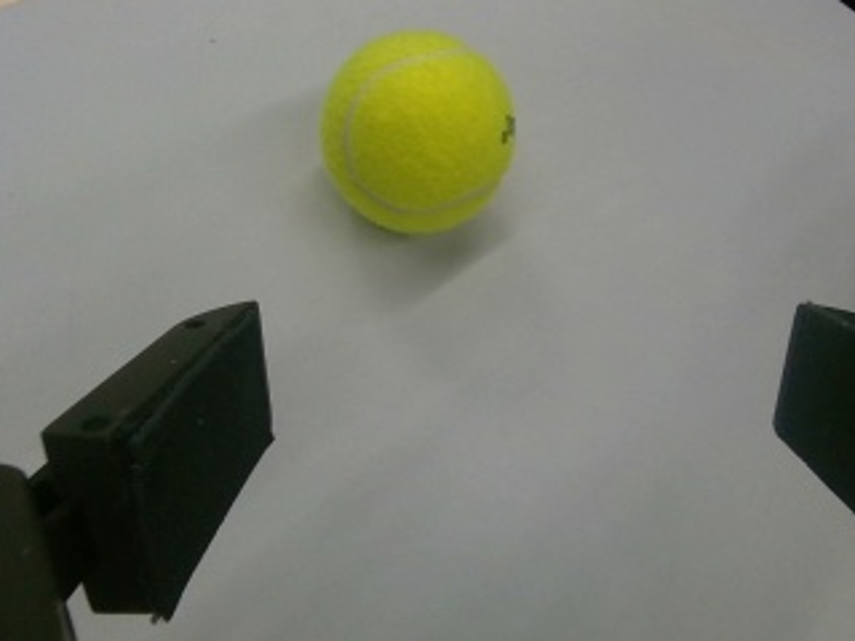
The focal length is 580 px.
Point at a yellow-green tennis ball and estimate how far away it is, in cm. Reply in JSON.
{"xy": [418, 118], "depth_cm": 16.9}
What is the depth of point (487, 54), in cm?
27.7
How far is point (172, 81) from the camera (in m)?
0.227
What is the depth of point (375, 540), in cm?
17.3
